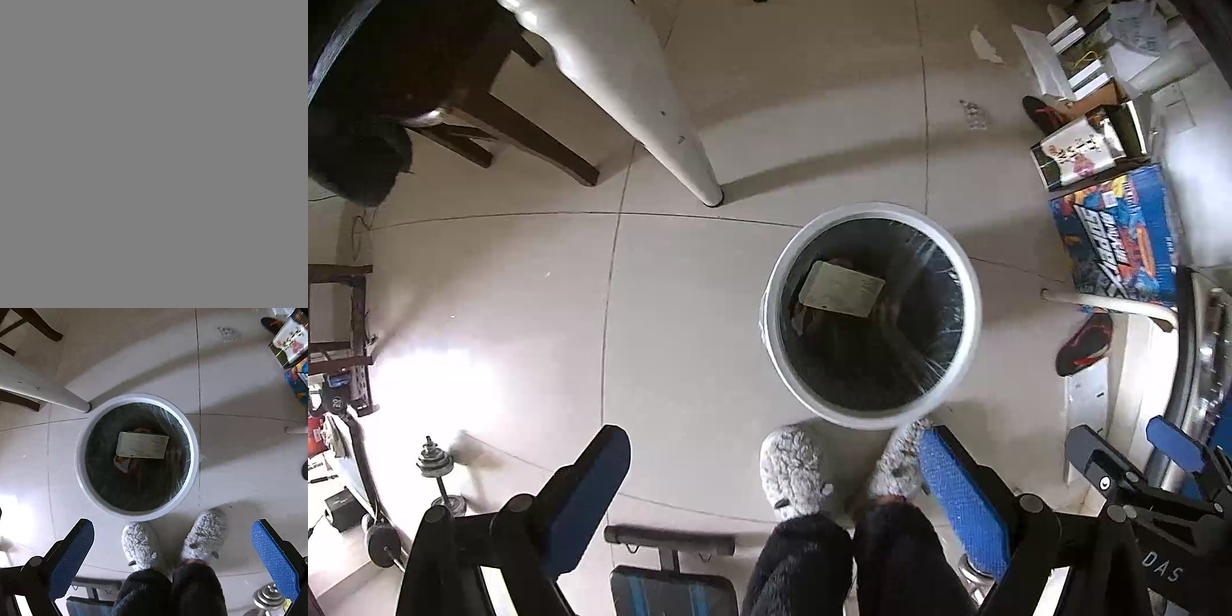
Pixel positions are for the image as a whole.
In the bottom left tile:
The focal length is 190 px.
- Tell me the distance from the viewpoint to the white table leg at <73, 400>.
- 48.2 centimetres or so.
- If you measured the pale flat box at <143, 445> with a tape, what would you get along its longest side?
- That's around 13.5 centimetres.
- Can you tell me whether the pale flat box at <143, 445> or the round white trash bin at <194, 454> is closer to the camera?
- The round white trash bin is nearer the lens.
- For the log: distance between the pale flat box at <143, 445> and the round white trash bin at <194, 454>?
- ~21.2 centimetres
